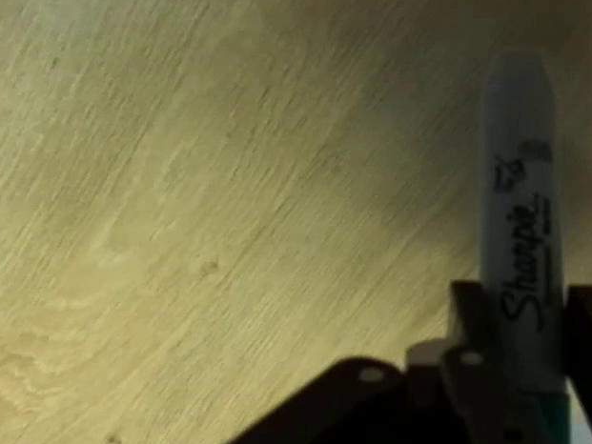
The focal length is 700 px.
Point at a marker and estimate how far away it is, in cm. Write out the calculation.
Location: (519, 233)
Edges: (481, 261), (562, 257)
Size in pixels = √((562 - 481)² + (261 - 257)²) = 81 px
Real size ≈ 2.0 cm
Distance from the camera = focal length × real size / size in pixels = 700 × 2.0 / 81 = 17.3 cm
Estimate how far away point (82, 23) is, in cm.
27.8
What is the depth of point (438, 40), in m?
0.32
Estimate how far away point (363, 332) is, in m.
0.39
